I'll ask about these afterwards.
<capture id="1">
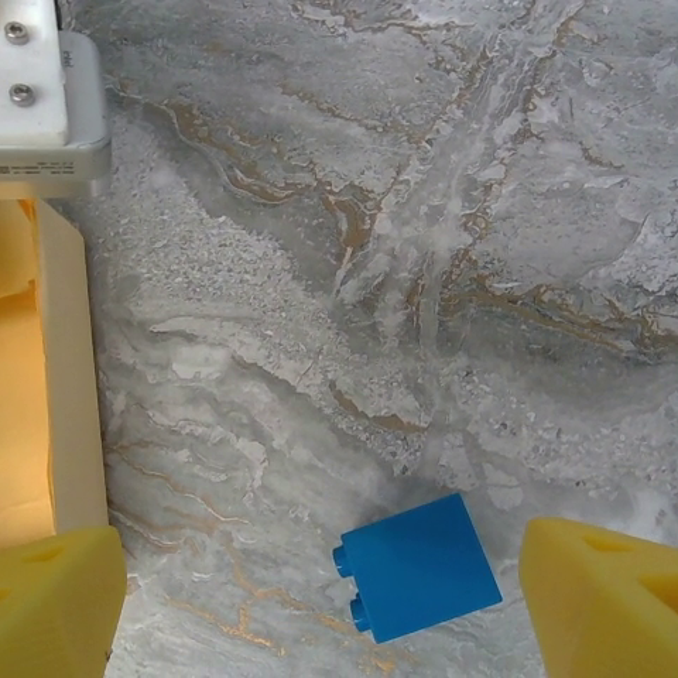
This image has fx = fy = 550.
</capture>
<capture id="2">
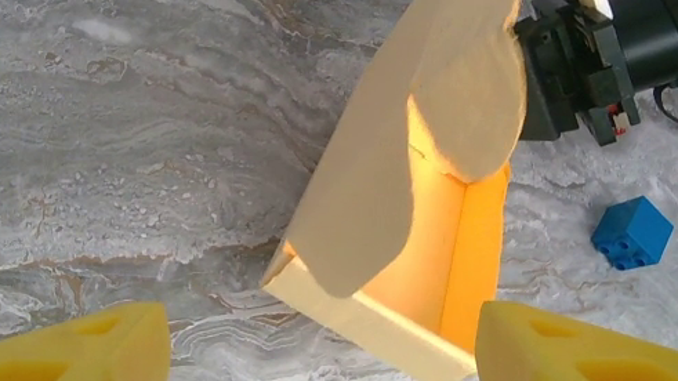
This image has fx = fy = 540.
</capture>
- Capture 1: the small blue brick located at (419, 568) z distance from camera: 0.16 m
